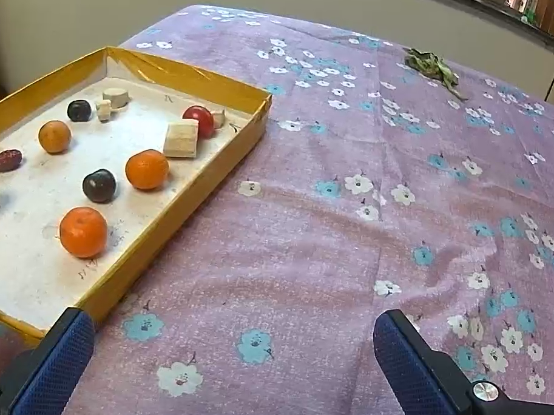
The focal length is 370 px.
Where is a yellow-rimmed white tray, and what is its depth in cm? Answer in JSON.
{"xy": [12, 264], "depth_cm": 23.7}
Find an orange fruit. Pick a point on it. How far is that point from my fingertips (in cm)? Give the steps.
Where the fingertips would meet: at (232, 310), depth: about 12.9 cm
Orange fruit: at (82, 231), depth: about 23.6 cm
Forward = object depth - fingertip depth = 23.6 - 12.9 = 10.7 cm
Right of the fingertips: about -9.9 cm
Down from the fingertips: about -2.1 cm
Distance = sqrt(forward^2 + right^2 + down^2) = sqrt(10.7^2 + (-9.9)^2 + (-2.1)^2) = 14.7 cm
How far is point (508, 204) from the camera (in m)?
0.329
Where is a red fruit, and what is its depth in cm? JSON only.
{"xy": [197, 113], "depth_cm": 35.3}
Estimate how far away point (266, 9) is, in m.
1.245
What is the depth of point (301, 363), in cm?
20.8
